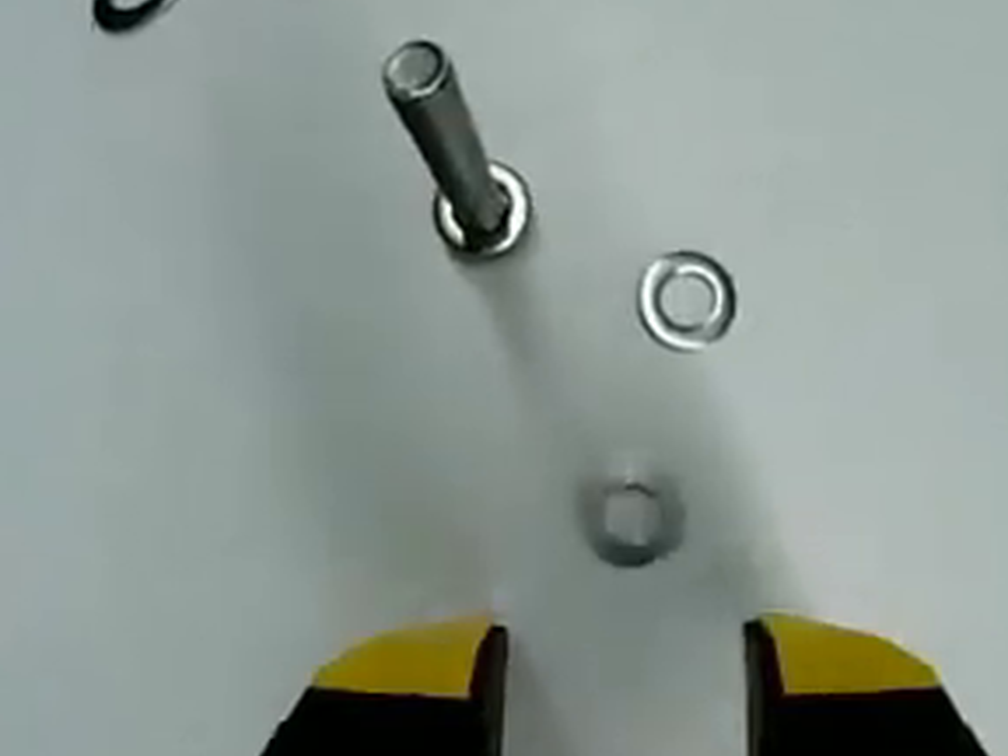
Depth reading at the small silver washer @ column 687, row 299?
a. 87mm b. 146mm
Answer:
b
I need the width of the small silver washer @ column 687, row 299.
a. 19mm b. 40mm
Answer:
a
